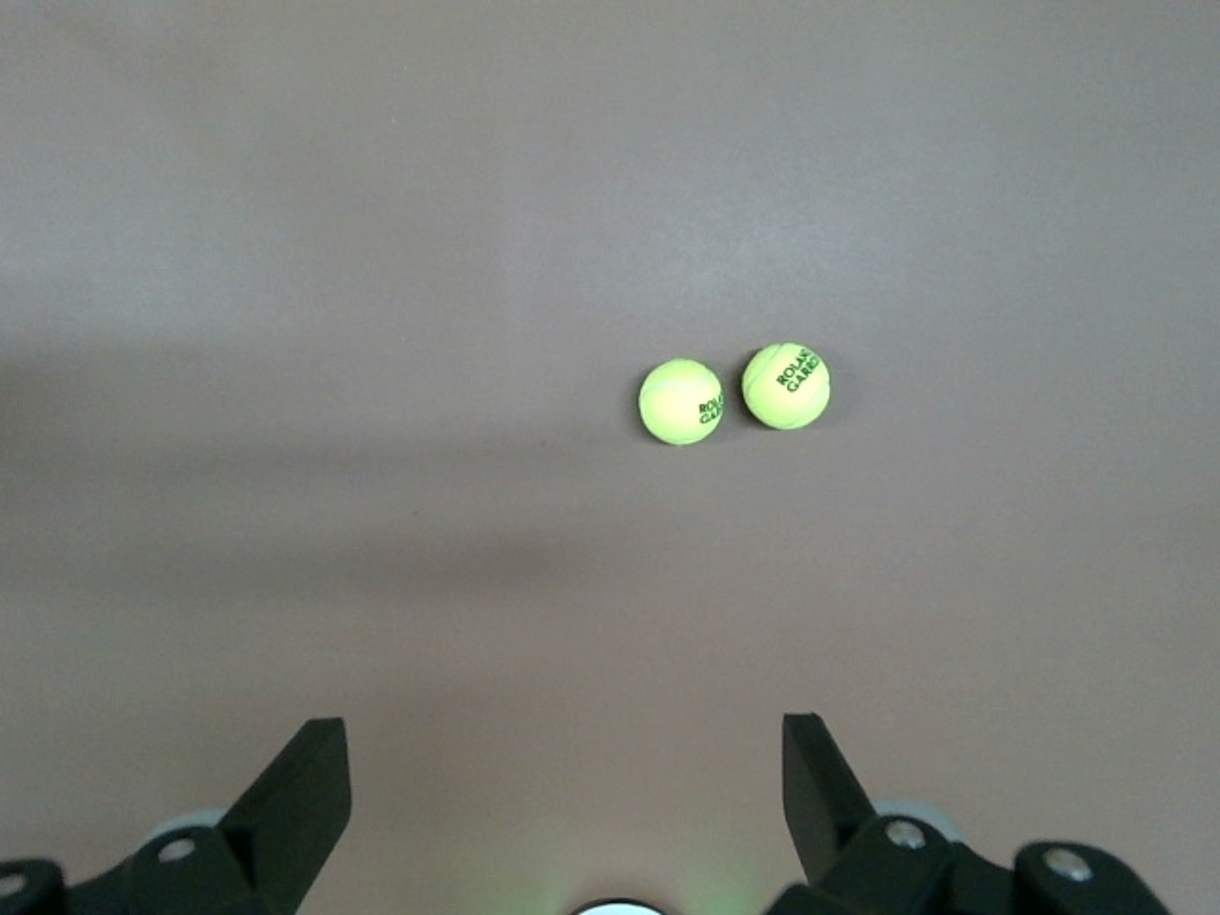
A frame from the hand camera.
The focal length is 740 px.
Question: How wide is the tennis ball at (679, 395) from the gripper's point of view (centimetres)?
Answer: 6

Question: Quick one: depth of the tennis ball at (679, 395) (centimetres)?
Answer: 57

